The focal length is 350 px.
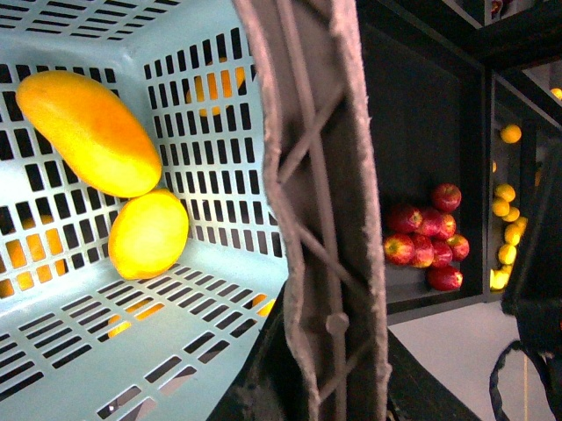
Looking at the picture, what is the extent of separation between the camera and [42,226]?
266mm

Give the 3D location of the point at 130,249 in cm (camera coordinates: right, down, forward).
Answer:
(-11.8, 2.7, 27.5)

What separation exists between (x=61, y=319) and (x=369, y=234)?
0.268m

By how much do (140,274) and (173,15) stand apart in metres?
0.198

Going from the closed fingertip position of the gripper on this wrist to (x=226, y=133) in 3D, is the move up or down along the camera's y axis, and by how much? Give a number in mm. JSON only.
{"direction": "up", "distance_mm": 81}

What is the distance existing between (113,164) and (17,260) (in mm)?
107

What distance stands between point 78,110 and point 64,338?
15.3 centimetres

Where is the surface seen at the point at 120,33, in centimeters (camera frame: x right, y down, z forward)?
(-11.8, -13.5, 25.8)

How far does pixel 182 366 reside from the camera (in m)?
0.206

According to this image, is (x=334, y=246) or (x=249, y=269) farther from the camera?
(x=249, y=269)

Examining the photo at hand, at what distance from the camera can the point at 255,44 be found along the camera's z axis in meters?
0.061

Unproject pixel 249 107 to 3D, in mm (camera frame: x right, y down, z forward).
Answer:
(-22, -77, 251)

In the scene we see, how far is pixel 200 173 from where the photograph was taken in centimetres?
29.5

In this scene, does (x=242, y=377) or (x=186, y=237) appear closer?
(x=242, y=377)

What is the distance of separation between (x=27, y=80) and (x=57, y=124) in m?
0.032

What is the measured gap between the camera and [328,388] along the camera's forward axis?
67mm

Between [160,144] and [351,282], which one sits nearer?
[351,282]

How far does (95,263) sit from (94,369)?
4.36 inches

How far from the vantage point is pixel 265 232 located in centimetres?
27.8

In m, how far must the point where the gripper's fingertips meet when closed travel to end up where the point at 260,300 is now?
0.164

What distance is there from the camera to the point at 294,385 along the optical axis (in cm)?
6.8

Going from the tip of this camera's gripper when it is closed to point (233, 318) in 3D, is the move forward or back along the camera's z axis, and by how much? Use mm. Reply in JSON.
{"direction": "forward", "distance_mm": 140}

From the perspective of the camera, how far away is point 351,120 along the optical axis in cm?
6.3

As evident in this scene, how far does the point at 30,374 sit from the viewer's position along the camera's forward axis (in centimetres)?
21.0

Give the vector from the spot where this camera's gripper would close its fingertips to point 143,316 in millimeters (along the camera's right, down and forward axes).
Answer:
(-109, 54, 149)
